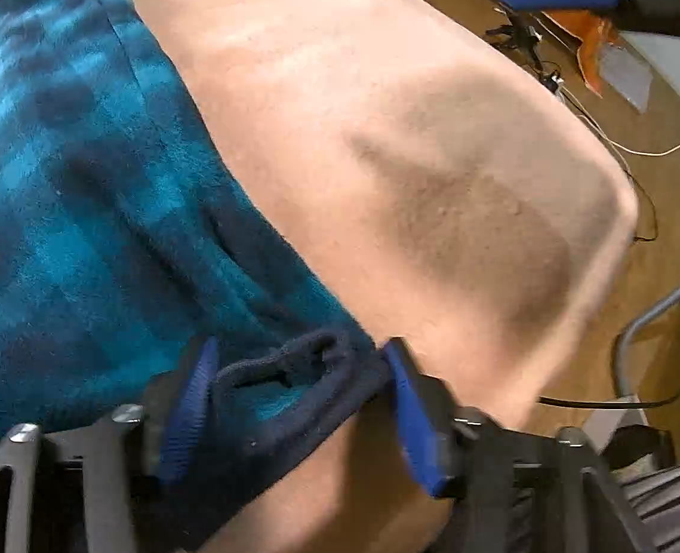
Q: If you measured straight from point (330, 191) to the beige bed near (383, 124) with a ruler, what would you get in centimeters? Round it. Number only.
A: 5
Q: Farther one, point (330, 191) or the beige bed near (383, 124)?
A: beige bed near (383, 124)
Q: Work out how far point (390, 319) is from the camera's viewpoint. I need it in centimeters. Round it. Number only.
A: 13
